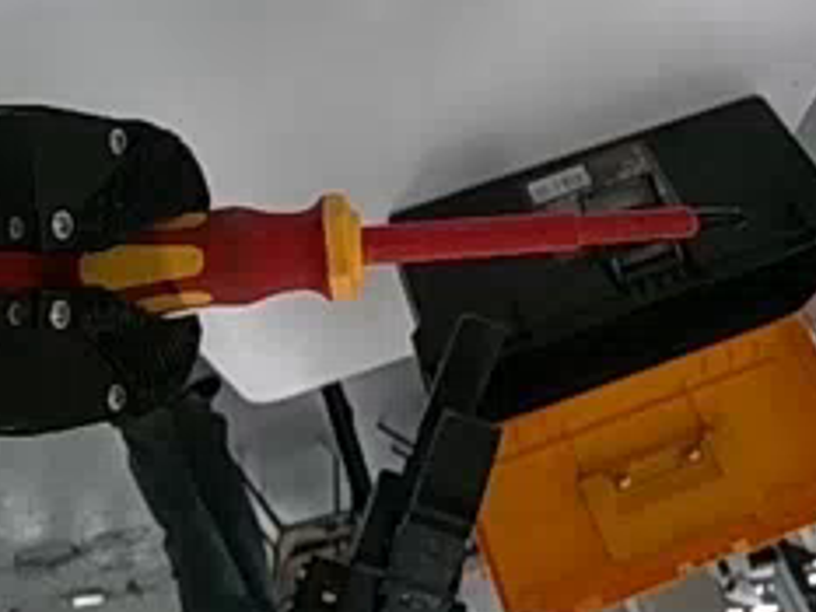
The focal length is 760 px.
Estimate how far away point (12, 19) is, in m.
0.34
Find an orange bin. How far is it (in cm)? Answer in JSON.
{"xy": [691, 459], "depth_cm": 69.1}
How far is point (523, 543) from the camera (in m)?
0.67
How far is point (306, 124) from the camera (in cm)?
47.5
